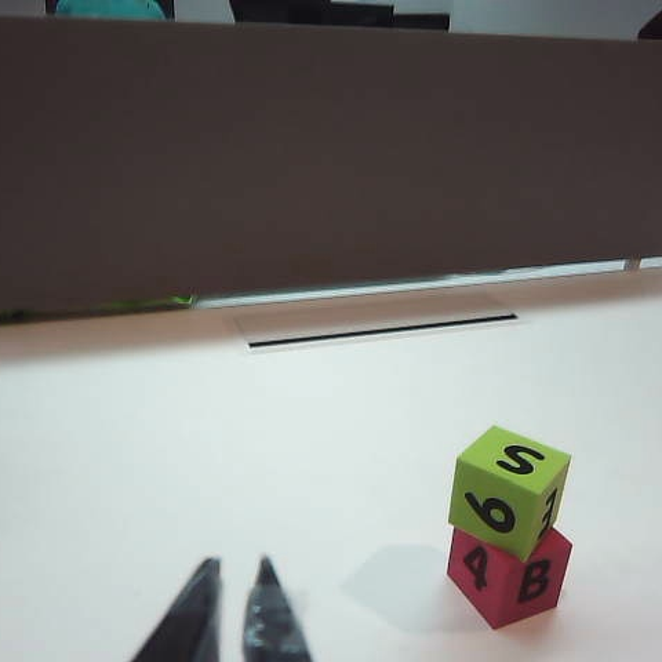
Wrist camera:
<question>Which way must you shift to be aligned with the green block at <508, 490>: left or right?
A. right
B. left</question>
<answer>A</answer>
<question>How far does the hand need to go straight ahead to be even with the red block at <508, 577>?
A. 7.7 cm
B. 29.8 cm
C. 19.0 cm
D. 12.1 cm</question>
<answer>C</answer>
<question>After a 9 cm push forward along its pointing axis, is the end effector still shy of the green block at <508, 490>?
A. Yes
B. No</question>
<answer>A</answer>
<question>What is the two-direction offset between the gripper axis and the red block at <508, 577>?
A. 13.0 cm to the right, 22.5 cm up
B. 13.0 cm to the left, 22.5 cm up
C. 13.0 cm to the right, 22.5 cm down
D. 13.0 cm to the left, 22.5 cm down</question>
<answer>C</answer>
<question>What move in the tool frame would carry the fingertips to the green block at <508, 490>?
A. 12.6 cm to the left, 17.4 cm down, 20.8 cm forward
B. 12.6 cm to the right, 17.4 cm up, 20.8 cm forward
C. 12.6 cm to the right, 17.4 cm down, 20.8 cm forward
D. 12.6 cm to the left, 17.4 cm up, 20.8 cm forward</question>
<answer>C</answer>
